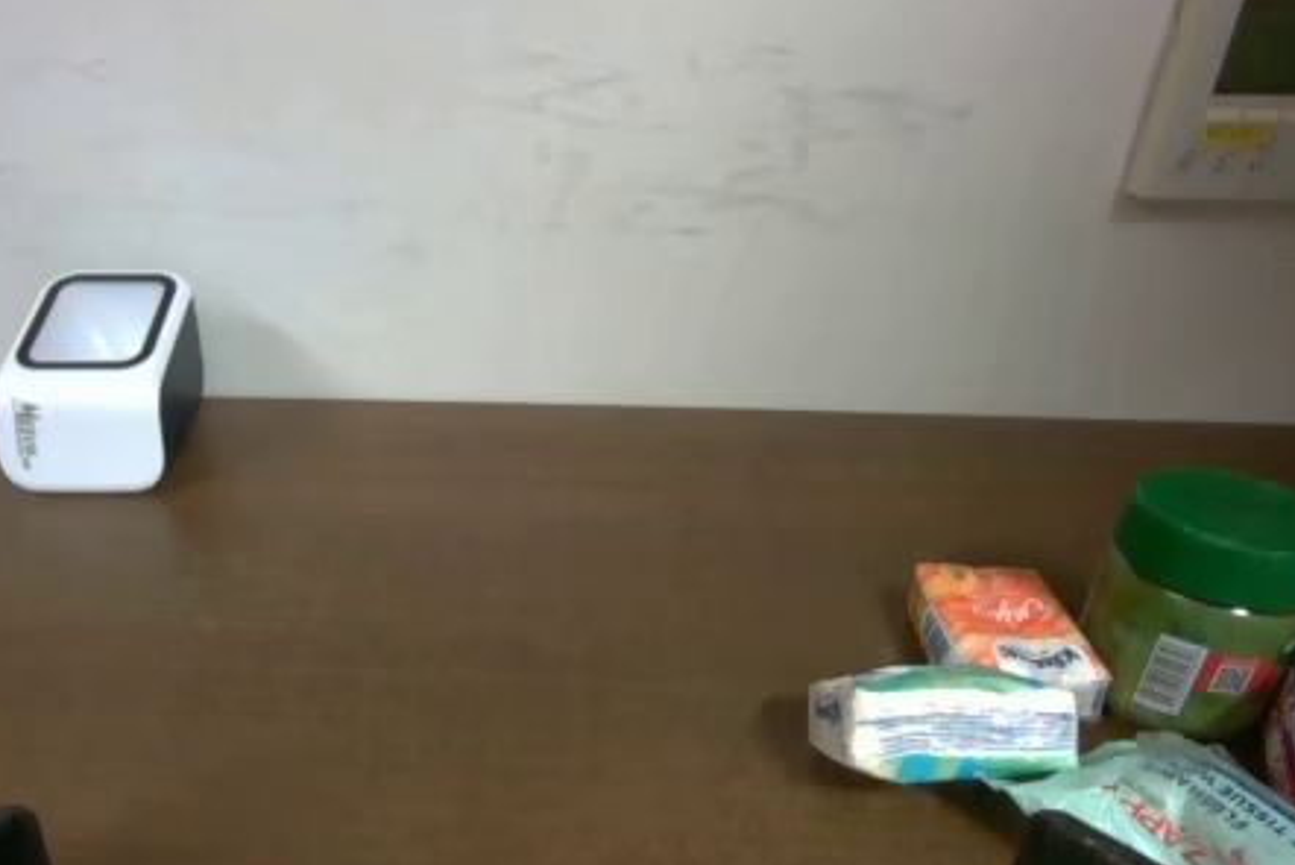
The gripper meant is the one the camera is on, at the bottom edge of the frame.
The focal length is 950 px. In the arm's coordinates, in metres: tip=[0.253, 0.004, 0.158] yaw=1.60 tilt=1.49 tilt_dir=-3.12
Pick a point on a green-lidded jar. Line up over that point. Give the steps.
Green-lidded jar: pixel (1226, 555)
Going straight down, the gripper lands: below the image
Gap right in the image ≈ 0.236 m
Gap up in the image ≈ 0.205 m
Image right, in the arm's axes = (cos(yaw), sin(yaw)) = (cos(1.60), sin(1.60)) = (-0.029, 1.000)
Image up, in the arm's axes = (-sin(yaw), cos(yaw)) = (-1.000, -0.029)
Move = gap right × image right + gap up × image up = 0.236 × (-0.029, 1.000) + 0.205 × (-1.000, -0.029) = (-0.212, 0.230) m
New position = tip + move = (0.253, 0.004) + (-0.212, 0.230) = (0.041, 0.234) m
Length of the move = √((-0.212)² + 0.230²) = 0.313 m
Lined up to begin with (within 0.02 m)? 0.313 ≥ 0.02, so no
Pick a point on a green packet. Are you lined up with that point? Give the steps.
Green packet: pixel (1161, 793)
Going straight down, the gripper lands: below the image
Gap right in the image ≈ 0.193 m
Gap up in the image ≈ 0.142 m
Image right, in the arm's axes = (cos(yaw), sin(yaw)) = (cos(1.60), sin(1.60)) = (-0.029, 1.000)
Image up, in the arm's axes = (-sin(yaw), cos(yaw)) = (-1.000, -0.029)
Move = gap right × image right + gap up × image up = 0.193 × (-0.029, 1.000) + 0.142 × (-1.000, -0.029) = (-0.148, 0.189) m
New position = tip + move = (0.253, 0.004) + (-0.148, 0.189) = (0.105, 0.193) m
Length of the move = √((-0.148)² + 0.189²) = 0.240 m
Lined up (within 0.02 m)? 0.240 ≥ 0.02, so no
